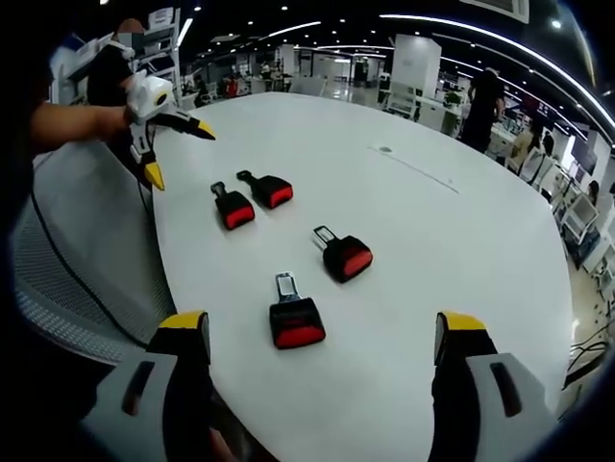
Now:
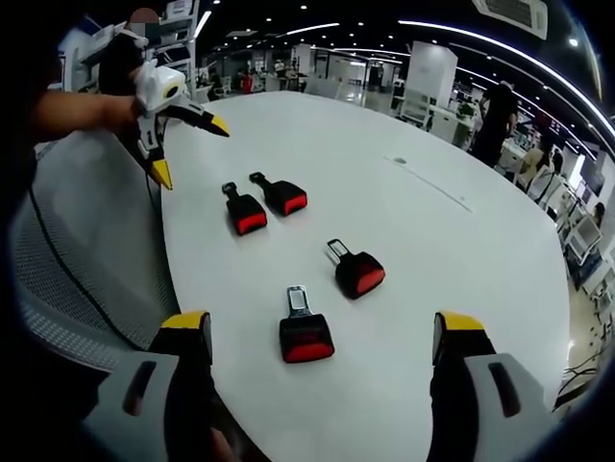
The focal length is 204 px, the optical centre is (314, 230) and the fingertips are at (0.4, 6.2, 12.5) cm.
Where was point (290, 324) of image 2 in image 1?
[280, 309]
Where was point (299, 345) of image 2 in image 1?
[289, 328]
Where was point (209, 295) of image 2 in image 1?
[203, 290]
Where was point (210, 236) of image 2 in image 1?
[201, 233]
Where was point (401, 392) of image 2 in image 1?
[398, 374]
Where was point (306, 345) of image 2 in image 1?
[295, 328]
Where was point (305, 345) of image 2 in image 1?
[295, 328]
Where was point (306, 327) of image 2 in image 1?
[295, 311]
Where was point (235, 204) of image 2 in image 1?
[224, 201]
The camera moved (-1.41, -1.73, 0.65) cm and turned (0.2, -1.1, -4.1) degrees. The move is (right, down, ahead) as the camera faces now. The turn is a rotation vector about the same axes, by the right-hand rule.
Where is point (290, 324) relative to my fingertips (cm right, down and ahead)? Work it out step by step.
In image 1: (280, 309)
Lens distortion: too large to triangulate
Estimated depth ≈ 20.1 cm
Right of the camera ≈ -2.5 cm
Down from the camera ≈ 10.1 cm
Offset = (right, down, depth) - fingertips = (-2.5, 10.1, 20.1) - (0.4, 6.2, 12.5) = (-2.9, 3.9, 7.6) cm
Between the fingers? no
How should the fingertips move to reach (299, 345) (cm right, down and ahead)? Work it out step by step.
In image 1: (289, 328)
Lens distortion: too large to triangulate
Estimated depth ≈ 18.1 cm
Right of the camera ≈ -1.5 cm
Down from the camera ≈ 11.5 cm
Offset = (right, down, depth) - fingertips = (-1.5, 11.5, 18.1) - (0.4, 6.2, 12.5) = (-1.9, 5.3, 5.6) cm
Between the fingers? no
